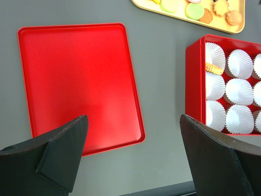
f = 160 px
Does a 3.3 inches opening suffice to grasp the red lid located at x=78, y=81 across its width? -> No.
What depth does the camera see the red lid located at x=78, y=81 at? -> 304 millimetres.
